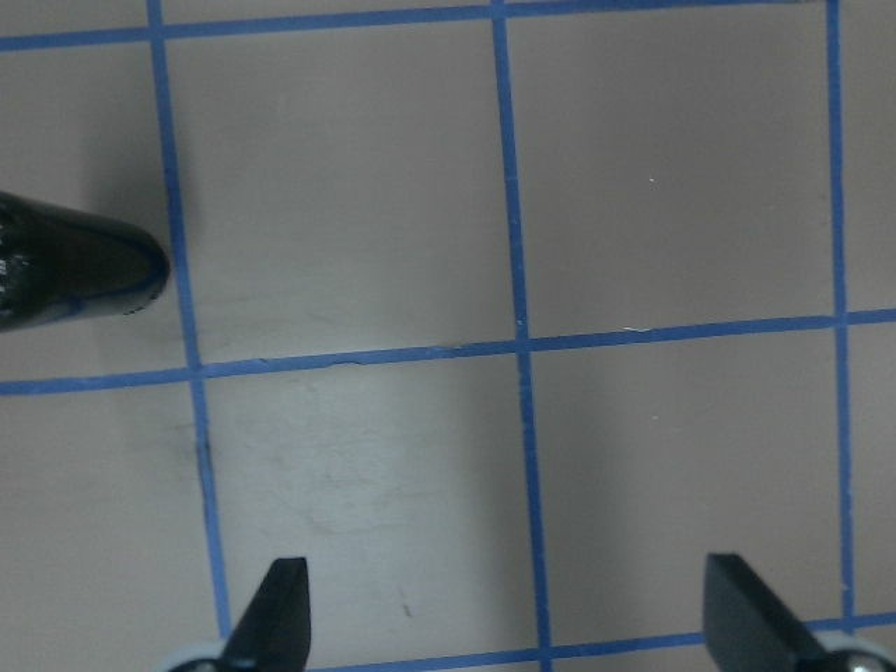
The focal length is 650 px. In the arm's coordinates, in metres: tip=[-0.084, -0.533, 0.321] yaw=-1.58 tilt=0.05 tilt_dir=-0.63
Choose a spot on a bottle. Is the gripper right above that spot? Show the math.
Bottle: at (73, 265)
Going straight down, the gripper lands at: (457, 386)
Error right in the image ~ -0.209 m
Error up in the image ~ 0.085 m
Image right, in the arm's axes = (cos(yaw), sin(yaw)) = (cos(-1.58), sin(-1.58)) = (-0.009, -1.000)
Image up, in the arm's axes = (-sin(yaw), cos(yaw)) = (1.000, -0.009)
Move = error right * image right + error up * image up = -0.209 * (-0.009, -1.000) + 0.085 * (1.000, -0.009) = (0.087, 0.208) m
Target = tip + move = (-0.084, -0.533) + (0.087, 0.208) = (0.003, -0.325) m
Length of the move = sqrt(0.087**2 + 0.208**2) = 0.225 m
Lined up (within 0.02 m)? 0.225 >= 0.02, so no
